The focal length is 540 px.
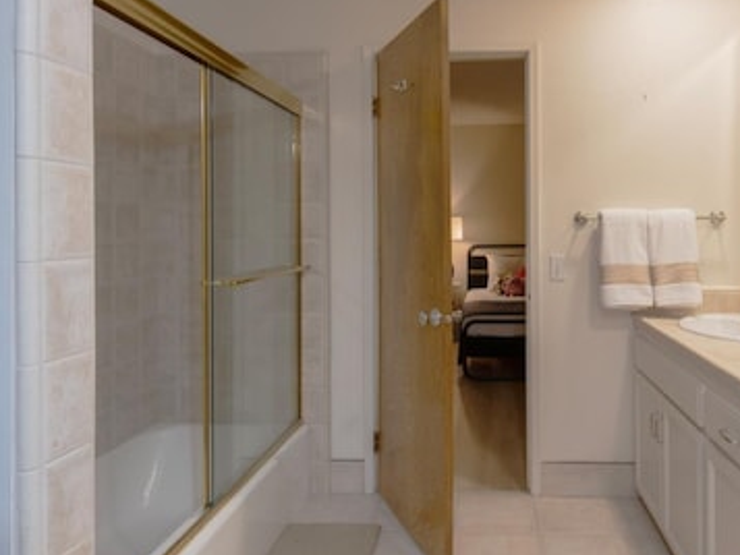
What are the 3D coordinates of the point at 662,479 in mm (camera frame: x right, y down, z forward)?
(1104, 754, 1962)

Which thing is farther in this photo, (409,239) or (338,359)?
(338,359)

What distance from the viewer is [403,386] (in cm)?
232

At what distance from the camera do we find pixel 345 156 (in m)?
2.55

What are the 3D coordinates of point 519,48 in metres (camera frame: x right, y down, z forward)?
(0.69, -1.05, 2.32)

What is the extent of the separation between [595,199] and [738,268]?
0.72 metres

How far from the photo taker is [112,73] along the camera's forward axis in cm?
204

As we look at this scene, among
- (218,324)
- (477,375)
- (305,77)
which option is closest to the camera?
(218,324)

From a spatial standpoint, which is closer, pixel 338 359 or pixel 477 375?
pixel 338 359

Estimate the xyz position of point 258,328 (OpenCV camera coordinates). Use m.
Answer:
(-0.44, 0.20, 2.45)

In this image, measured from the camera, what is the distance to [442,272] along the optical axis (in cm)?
192

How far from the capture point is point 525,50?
7.61 ft

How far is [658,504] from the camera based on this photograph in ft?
6.61

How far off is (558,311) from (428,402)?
77 cm

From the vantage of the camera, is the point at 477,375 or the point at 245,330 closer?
the point at 245,330

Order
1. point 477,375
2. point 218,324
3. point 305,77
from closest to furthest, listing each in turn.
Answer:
point 218,324 → point 305,77 → point 477,375

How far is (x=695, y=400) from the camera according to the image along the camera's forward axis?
63.8 inches

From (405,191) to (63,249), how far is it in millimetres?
1421

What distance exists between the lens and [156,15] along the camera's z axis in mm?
1465

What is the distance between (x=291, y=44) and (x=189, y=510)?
1.94 metres

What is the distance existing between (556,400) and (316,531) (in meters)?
1.14

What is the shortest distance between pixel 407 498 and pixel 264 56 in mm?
2051

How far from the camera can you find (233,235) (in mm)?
2180
